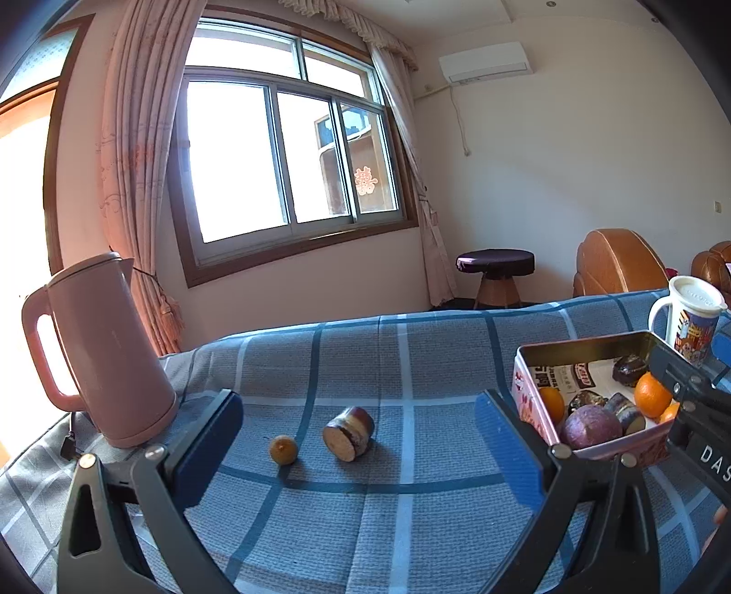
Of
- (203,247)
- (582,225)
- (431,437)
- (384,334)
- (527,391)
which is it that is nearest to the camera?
(527,391)

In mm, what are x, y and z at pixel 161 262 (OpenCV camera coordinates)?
(-737, -189, 851)

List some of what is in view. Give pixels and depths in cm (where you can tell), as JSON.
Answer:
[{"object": "air conditioner", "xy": [484, 62]}, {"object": "wide window", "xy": [283, 151]}, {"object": "small round fruit", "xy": [283, 450], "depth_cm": 21.2}, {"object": "stool", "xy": [496, 270], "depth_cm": 174.1}, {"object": "blue checked cloth", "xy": [411, 357], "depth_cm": 30.5}, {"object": "pink kettle", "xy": [101, 347]}]

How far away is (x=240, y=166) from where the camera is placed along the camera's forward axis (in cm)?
115.6

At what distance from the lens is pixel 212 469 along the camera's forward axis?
0.08 m

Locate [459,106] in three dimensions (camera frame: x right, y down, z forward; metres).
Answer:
(0.912, -1.837, 1.861)

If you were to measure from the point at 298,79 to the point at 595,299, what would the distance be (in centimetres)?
184.5

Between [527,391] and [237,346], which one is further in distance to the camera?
[237,346]

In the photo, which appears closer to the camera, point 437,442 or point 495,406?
point 495,406

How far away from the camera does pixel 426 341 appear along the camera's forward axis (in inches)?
12.18

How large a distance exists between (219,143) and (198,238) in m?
0.51

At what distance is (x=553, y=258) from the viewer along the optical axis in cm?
190.8

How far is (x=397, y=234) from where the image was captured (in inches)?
80.50

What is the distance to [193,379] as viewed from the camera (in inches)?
13.83

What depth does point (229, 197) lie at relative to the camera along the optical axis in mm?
1140

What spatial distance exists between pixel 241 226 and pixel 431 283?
1.67 metres

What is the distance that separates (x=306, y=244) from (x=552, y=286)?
2040 millimetres

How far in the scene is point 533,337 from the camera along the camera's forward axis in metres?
0.28
